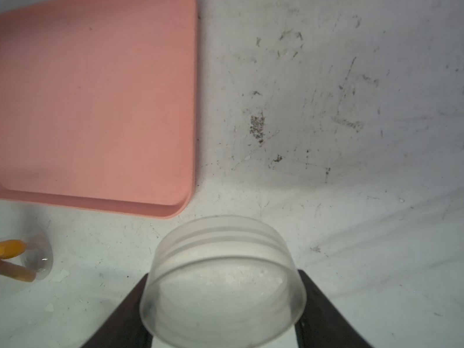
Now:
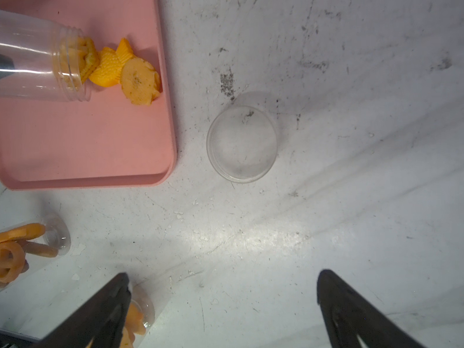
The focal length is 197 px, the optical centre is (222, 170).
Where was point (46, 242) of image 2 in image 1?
[23, 262]
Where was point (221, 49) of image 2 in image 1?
[255, 92]
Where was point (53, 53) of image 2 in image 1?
moved
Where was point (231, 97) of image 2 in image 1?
[259, 140]
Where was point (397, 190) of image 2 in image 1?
[426, 261]
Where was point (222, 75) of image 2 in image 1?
[253, 117]
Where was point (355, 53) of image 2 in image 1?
[390, 119]
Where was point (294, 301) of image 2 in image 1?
out of view
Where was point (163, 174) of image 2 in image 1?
[176, 207]
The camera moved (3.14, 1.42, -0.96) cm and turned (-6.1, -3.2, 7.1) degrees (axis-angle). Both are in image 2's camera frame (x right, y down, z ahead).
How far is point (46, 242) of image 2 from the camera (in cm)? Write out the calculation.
In image 1: (23, 262)
Lens distortion: small, but non-square pixels can throw off triangulation
Estimated depth ≈ 28.0 cm
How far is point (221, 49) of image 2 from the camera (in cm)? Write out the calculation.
In image 1: (255, 92)
Lens distortion: small, but non-square pixels can throw off triangulation
Estimated depth ≈ 18.0 cm
